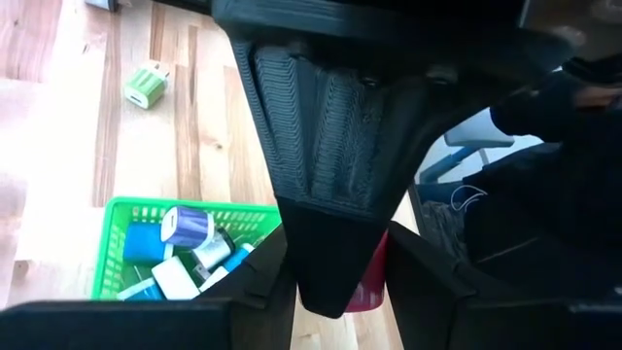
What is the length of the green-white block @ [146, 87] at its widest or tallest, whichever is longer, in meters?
0.046
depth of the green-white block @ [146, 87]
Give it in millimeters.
330
